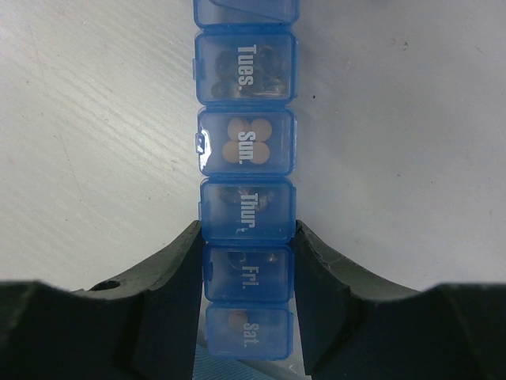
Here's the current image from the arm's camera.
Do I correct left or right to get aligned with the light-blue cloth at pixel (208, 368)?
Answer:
left
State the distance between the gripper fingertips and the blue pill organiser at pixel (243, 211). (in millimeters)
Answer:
26
